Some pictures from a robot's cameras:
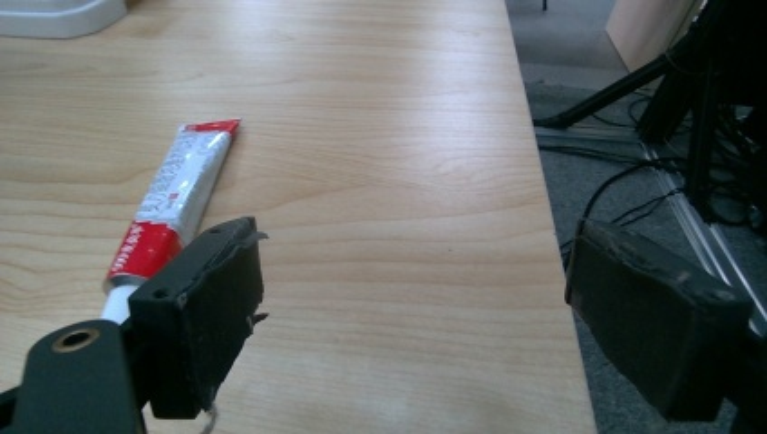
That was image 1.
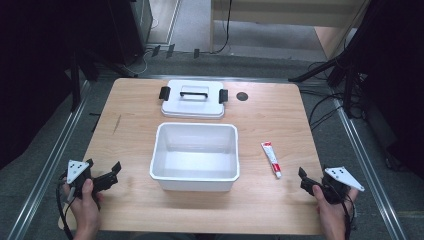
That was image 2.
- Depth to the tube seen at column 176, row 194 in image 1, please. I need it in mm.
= 167
